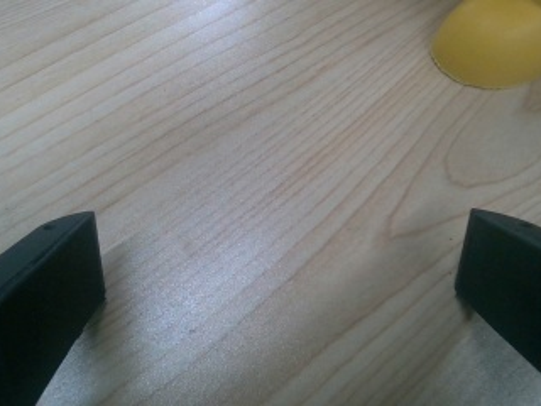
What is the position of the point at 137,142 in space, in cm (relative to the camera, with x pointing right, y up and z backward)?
(-4.3, 1.9, -11.5)

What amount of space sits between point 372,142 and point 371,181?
1.5cm

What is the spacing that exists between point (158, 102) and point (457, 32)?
10.5 centimetres

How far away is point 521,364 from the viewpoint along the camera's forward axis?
0.314 ft

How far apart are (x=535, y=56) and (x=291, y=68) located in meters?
0.078

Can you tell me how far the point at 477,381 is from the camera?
0.093 metres

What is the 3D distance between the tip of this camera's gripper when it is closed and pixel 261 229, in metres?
0.008

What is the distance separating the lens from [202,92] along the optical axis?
0.126 m

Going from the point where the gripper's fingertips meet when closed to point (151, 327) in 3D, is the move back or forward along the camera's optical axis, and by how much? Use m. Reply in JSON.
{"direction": "back", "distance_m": 0.021}

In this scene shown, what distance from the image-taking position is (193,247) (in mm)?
102

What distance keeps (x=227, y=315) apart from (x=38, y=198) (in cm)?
6.7

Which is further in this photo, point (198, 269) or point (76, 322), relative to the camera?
point (198, 269)

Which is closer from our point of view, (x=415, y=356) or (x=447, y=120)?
(x=415, y=356)

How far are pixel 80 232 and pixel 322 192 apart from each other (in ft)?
0.224

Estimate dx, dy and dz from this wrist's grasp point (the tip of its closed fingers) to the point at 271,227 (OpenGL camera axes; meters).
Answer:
(-0.001, -0.001, 0.007)

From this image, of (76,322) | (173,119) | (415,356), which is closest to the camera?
(76,322)

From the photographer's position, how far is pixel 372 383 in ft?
0.299

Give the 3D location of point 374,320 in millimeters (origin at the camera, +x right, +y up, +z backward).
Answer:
(27, -31, -98)

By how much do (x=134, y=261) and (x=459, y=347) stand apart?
8.8 centimetres

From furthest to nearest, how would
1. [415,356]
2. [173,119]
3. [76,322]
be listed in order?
[173,119] → [415,356] → [76,322]

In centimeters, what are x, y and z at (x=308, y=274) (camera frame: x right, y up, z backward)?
(1.0, -2.0, -10.1)

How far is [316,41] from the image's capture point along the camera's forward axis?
0.459ft

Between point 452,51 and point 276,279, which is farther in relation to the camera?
point 452,51

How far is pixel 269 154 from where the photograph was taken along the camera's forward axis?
11.7 cm

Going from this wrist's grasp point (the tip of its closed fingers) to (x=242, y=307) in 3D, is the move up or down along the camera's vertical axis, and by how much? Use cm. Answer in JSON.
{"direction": "down", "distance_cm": 2.1}

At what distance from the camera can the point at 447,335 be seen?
0.097 m

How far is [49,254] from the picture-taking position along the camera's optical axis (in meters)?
0.063
